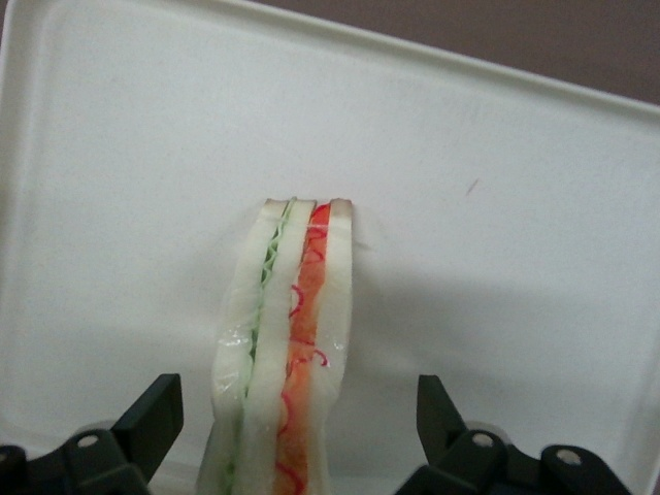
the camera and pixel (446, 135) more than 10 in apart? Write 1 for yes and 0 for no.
0
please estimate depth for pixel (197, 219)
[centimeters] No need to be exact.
Its depth is about 21 cm.
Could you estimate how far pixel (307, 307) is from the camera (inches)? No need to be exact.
It's roughly 6 in from the lens.
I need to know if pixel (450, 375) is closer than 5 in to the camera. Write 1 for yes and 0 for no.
0
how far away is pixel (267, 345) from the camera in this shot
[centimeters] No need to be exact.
Pixel (267, 345) sits about 14 cm away.
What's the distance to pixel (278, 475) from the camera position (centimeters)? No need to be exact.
About 13 cm from the camera.
